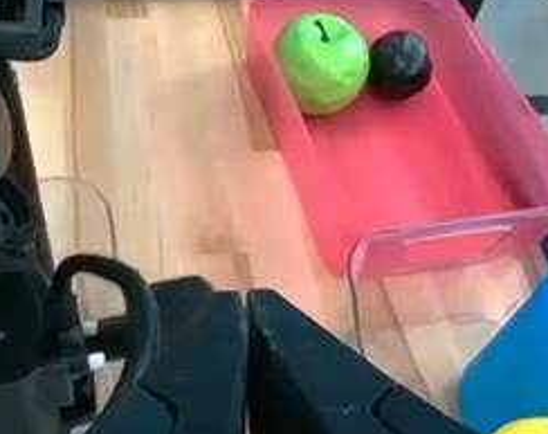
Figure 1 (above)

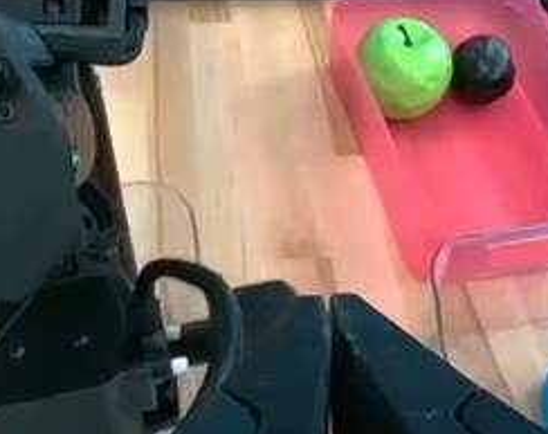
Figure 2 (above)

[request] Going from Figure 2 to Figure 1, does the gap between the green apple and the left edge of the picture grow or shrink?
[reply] Shrink
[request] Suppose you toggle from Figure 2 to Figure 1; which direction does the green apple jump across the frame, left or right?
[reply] Left
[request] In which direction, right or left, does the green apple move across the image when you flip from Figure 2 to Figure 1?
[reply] Left
